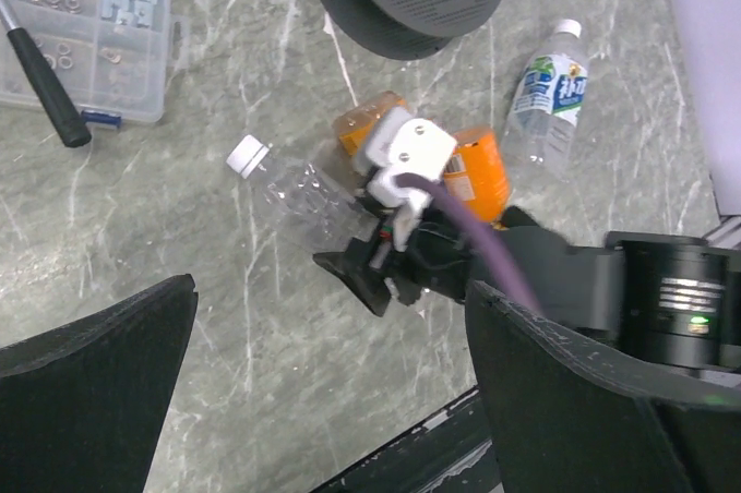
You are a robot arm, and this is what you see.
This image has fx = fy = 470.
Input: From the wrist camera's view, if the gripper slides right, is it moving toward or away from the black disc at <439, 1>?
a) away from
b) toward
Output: b) toward
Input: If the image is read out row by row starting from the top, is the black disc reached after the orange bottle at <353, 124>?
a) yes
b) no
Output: b) no
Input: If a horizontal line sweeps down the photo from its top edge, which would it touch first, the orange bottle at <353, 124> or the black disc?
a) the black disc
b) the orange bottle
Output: a) the black disc
